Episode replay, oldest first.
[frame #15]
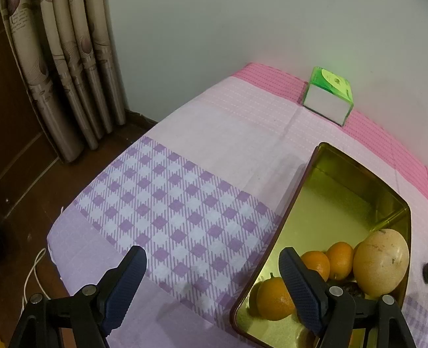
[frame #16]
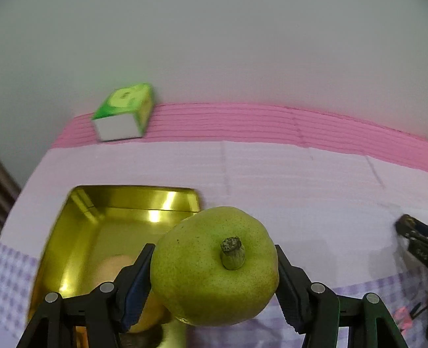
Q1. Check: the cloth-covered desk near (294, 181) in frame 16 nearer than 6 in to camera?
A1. no

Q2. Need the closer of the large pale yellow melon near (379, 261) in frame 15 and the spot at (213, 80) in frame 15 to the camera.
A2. I'd say the large pale yellow melon near (379, 261) in frame 15.

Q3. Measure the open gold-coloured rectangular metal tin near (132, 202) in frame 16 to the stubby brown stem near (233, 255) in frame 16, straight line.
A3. roughly 8.1 in

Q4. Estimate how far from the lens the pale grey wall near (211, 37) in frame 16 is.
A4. About 13.4 in from the camera.

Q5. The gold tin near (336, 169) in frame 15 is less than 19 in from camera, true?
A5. yes

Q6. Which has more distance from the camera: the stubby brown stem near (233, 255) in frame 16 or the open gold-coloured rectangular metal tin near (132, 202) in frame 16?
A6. The open gold-coloured rectangular metal tin is deeper.

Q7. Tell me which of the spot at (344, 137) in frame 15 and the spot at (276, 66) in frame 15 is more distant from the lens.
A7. The spot at (276, 66) in frame 15 is farther.

